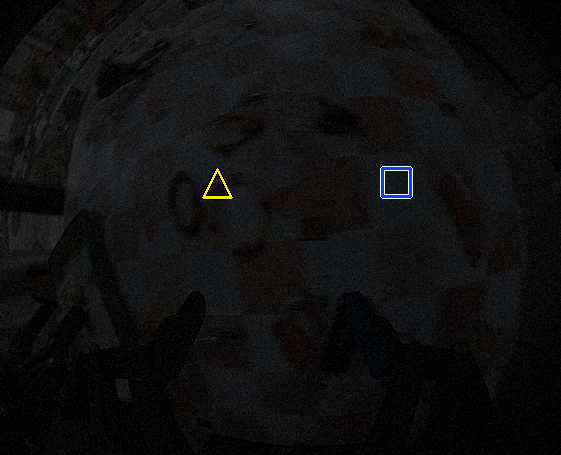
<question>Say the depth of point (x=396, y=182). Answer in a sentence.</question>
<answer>The camera is 164 mm from point (x=396, y=182).</answer>
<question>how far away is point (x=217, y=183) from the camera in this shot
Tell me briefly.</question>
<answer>Approximately 200 mm.</answer>
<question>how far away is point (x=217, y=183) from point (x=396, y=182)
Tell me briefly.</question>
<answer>Best guess: 166 mm.</answer>
